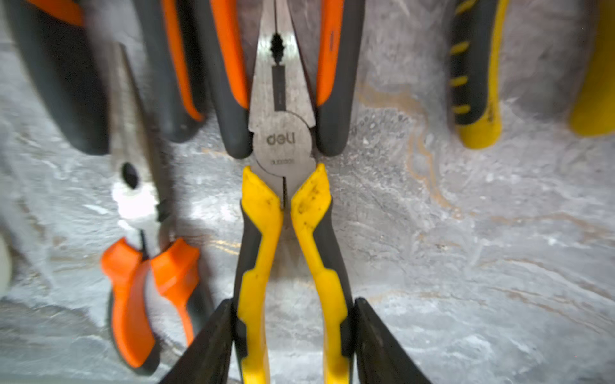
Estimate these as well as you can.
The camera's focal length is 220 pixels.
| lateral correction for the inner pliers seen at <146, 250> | Left. |
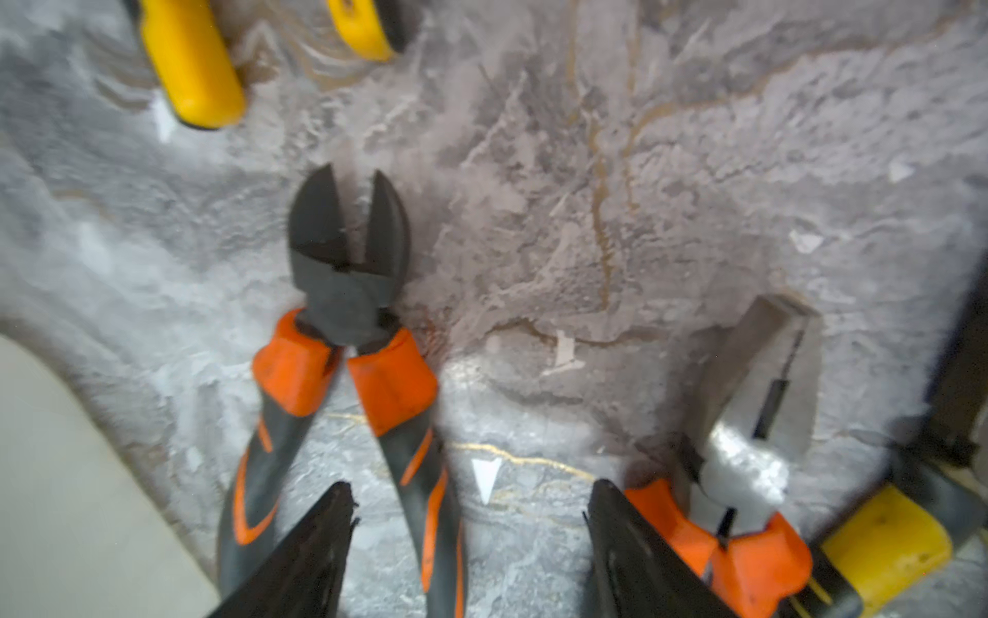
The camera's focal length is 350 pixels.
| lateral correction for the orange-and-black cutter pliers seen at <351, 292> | Left. |
